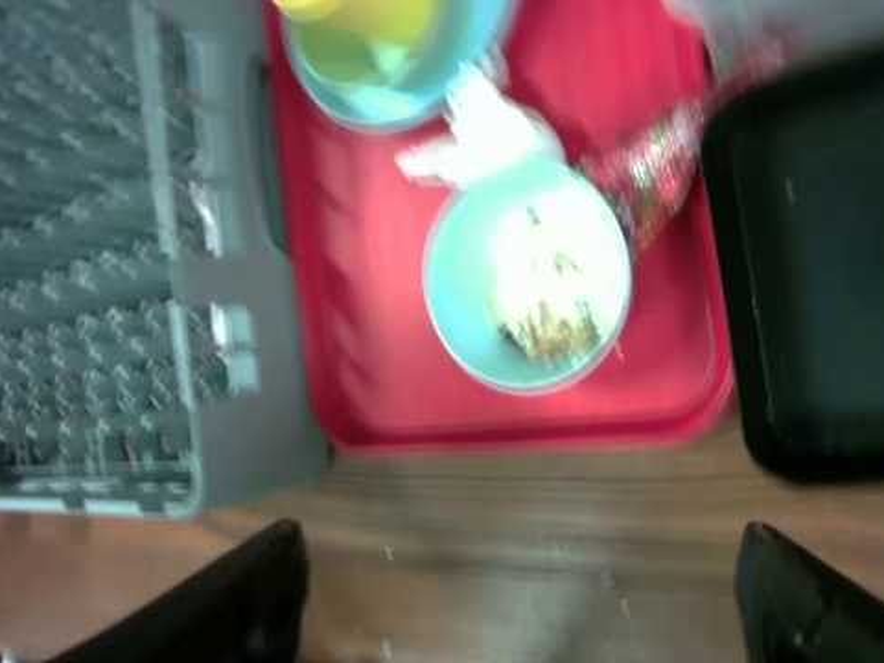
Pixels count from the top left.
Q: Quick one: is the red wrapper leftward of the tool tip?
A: No
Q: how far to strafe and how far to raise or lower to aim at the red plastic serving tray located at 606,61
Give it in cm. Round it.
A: Right: 5 cm, then up: 7 cm
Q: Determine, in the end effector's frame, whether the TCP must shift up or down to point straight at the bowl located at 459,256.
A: Down
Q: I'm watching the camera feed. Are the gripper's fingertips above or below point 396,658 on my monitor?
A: Above
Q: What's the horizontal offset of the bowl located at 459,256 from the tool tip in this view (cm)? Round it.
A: Left: 4 cm
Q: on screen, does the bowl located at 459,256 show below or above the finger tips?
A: Above
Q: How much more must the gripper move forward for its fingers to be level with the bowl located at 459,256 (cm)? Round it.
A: ~27 cm
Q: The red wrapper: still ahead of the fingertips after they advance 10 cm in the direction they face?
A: Yes
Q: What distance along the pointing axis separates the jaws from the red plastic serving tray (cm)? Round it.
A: ~30 cm
